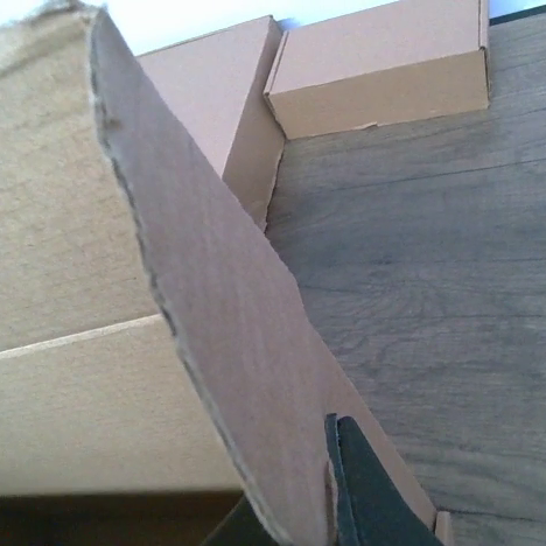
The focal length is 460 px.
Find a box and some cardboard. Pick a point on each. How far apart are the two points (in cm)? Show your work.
Box: pixel (210, 76), depth ≈ 42.3 cm
Cardboard: pixel (401, 61), depth ≈ 35.1 cm
Offset across the image ≈ 16.6 cm
Depth offset = 42.3 - 35.1 = 7.2 cm
Distance = sqrt(offset across the image^2 + depth offset^2) = sqrt(16.6^2 + 7.2^2) = 18.1 cm
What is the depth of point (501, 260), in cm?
29.5
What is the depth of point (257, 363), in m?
0.069
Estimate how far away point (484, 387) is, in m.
0.260
